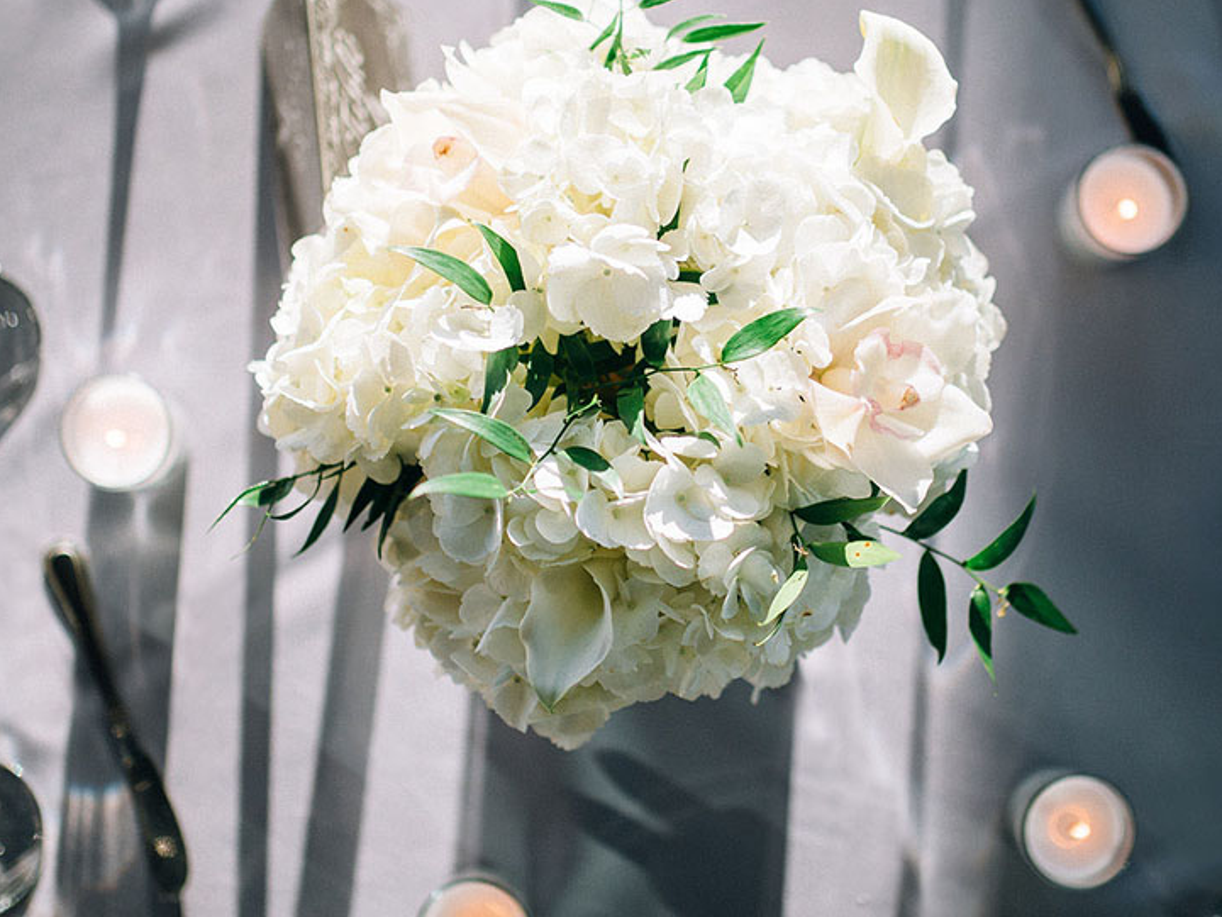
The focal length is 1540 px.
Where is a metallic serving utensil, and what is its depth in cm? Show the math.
Pixel: (116, 714)
Edge pixels: (55, 548), (177, 890)
Size in pixels = √((177 - 55)² + (890 - 548)²) = 363 px
Real size ≈ 16.4 cm
Depth = focal length × real size / size in pixels = 1540 × 16.4 / 363 = 69.6 cm
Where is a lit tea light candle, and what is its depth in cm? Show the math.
Pixel: (1073, 829)
Edge pixels: (1017, 792), (1124, 863)
Size in pixels = √((1124 - 1017)² + (863 - 792)²) = 128 px
Real size ≈ 5.8 cm
Depth = focal length × real size / size in pixels = 1540 × 5.8 / 128 = 69.8 cm
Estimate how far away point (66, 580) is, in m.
0.70
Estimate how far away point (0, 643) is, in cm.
70.7
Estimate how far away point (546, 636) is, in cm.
43.9
